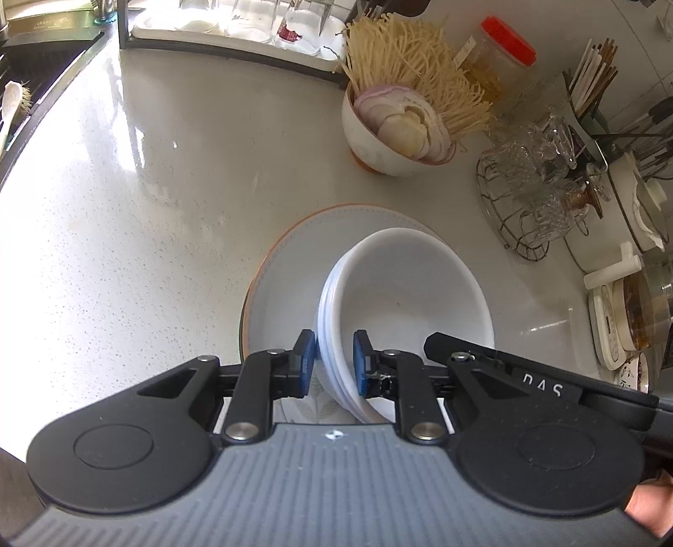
the spot at (475, 324) / the red-lidded jar @ (500, 55) distance ... 36.9 centimetres
camera depth of the spot at (118, 276) ... 18.5 centimetres
the red-lidded jar @ (500, 55) depth (from camera) ... 31.3 centimetres
distance camera to the spot at (457, 327) ... 19.0 centimetres
